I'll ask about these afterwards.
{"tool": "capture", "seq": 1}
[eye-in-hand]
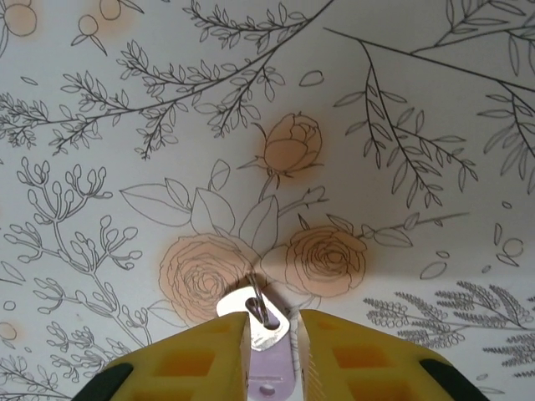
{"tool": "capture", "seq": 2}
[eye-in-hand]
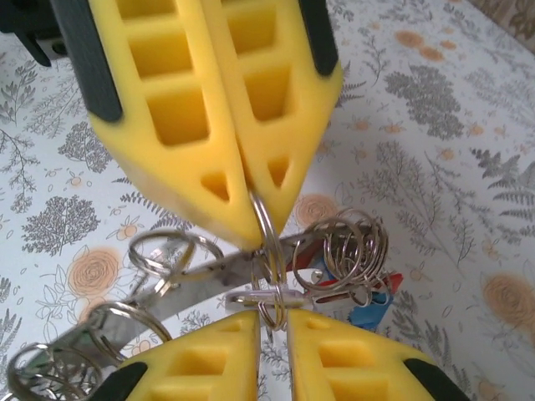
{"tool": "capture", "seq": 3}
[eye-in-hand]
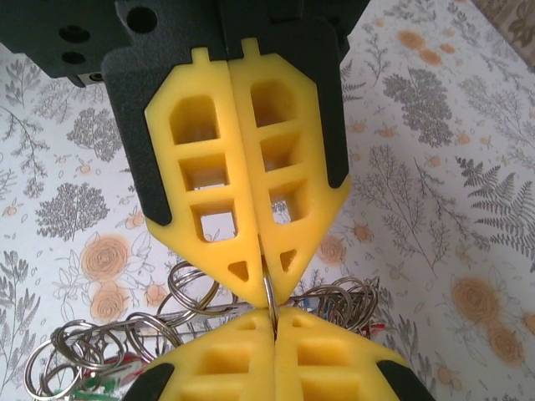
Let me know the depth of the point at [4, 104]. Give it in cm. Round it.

35cm

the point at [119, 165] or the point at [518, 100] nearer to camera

the point at [119, 165]

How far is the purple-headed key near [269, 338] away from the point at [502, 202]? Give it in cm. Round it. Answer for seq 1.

9cm

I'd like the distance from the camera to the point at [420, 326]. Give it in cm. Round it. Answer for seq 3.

29cm

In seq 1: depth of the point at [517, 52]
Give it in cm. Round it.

8cm

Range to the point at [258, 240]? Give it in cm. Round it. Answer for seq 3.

8cm

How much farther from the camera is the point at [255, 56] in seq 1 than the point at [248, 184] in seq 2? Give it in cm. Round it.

3cm

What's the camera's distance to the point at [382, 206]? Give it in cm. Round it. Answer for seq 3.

34cm

